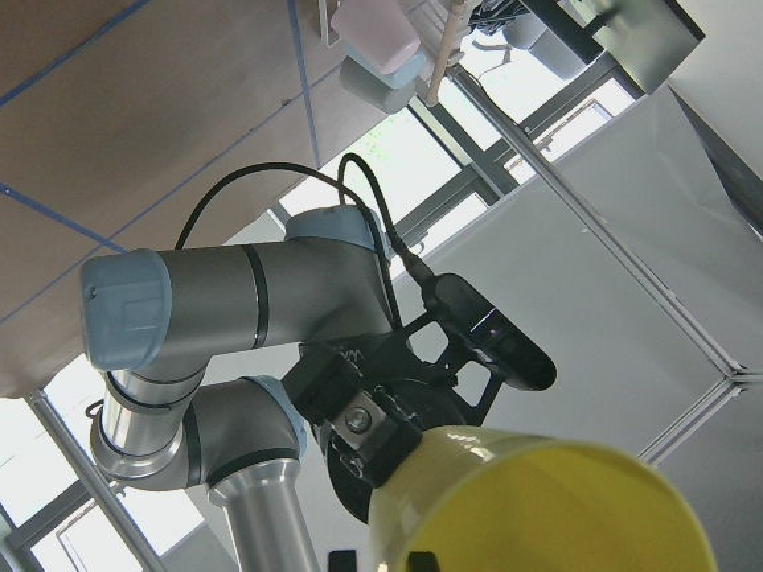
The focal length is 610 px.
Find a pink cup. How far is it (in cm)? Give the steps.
Position in the image: (370, 20)
Edges: (357, 49), (399, 7)
Span in the image = √((399 − 357)² + (49 − 7)²) = 59 px
Real span ≈ 6.3 cm
Depth = focal length × real span / span in the image = 610 × 6.3 / 59 = 65.1 cm
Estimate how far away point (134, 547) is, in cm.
119.2
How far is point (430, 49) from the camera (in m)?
0.771
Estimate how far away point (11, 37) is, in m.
0.511
